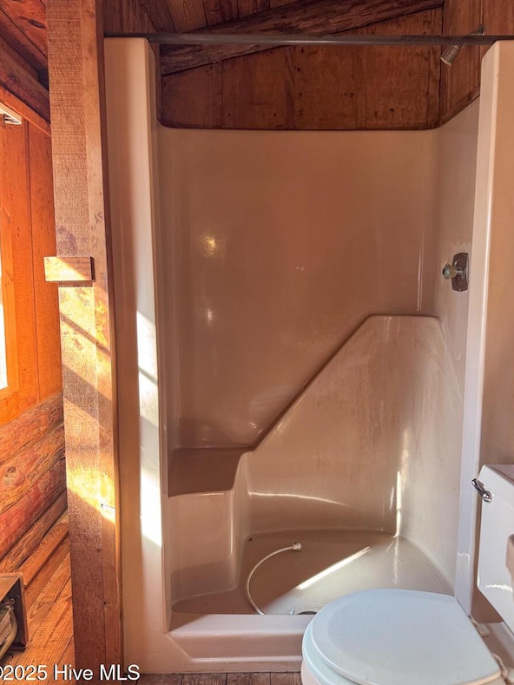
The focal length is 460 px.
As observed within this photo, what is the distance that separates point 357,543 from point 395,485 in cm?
33

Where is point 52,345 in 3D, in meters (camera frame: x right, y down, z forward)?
(-1.18, 0.02, 2.65)

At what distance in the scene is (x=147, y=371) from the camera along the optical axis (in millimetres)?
1452

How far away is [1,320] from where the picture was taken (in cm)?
211

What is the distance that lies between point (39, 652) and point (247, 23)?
284 centimetres

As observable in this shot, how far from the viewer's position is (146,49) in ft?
4.39

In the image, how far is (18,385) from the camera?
86.8 inches

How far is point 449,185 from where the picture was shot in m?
2.03

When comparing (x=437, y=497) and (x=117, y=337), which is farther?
(x=437, y=497)

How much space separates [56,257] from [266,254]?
3.74 feet

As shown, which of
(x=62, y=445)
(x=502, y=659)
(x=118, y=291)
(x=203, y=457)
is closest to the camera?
(x=502, y=659)

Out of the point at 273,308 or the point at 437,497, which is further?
the point at 273,308

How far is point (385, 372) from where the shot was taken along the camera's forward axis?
87.6 inches

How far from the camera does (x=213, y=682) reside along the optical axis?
1.51 meters

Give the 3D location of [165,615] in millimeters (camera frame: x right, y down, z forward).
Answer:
(-299, 892, 1519)

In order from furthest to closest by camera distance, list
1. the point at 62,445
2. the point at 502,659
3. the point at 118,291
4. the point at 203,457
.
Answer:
1. the point at 62,445
2. the point at 203,457
3. the point at 118,291
4. the point at 502,659

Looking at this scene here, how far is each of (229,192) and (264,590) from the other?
1.79m

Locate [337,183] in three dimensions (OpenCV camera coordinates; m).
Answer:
(0.40, -0.78, 2.24)

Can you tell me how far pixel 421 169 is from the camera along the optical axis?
87.1 inches

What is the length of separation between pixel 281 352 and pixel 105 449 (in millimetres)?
1115

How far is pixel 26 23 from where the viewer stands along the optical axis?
1.90m

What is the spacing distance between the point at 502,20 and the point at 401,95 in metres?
0.78

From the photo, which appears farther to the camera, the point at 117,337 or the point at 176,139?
the point at 176,139
